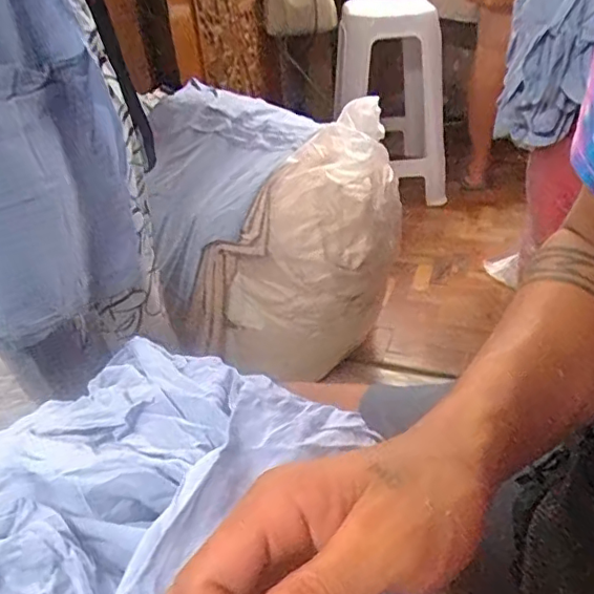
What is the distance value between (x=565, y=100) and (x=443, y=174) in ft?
3.176

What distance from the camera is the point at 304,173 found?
1061mm

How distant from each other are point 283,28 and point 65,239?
5.011 feet

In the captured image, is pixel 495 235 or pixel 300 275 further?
pixel 495 235

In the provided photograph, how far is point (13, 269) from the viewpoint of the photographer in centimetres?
71.5

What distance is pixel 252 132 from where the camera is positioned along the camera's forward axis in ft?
3.919

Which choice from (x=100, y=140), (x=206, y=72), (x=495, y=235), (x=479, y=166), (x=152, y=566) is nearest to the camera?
(x=152, y=566)

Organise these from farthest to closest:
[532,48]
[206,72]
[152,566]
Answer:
[206,72] → [532,48] → [152,566]

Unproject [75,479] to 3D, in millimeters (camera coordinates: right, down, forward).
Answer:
(-119, 98, 318)

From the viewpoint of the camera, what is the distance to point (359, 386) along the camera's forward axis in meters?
1.363

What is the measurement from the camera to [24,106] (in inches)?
25.40

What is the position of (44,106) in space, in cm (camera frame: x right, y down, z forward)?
(-28.6, -21.6, 67.2)

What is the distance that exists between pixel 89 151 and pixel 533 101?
79.7 cm

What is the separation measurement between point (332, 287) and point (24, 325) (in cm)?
53.6

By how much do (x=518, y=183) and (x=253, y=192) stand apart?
131.2cm

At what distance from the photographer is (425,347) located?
4.570 ft

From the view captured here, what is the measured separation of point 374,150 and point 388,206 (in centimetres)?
11.2

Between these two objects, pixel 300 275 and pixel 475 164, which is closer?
pixel 300 275

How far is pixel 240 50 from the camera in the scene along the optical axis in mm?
1760

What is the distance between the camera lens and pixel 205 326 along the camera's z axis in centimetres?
113.6

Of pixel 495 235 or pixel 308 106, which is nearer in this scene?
pixel 495 235

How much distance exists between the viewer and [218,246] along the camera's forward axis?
3.563 feet

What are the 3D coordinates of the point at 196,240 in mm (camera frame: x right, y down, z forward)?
(-186, -104, 1103)
